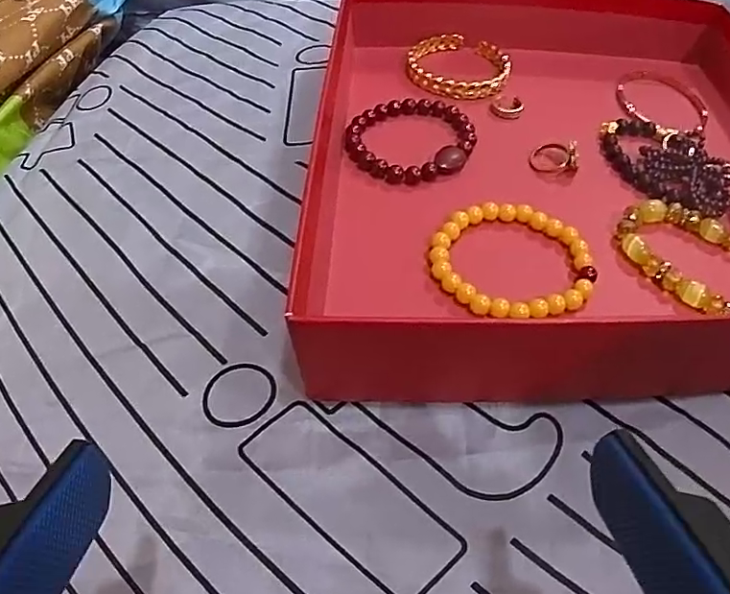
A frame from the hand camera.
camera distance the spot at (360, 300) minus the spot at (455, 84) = -7.4 cm.
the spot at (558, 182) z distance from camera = 25.9 cm.
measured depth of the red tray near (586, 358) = 16.9 cm.
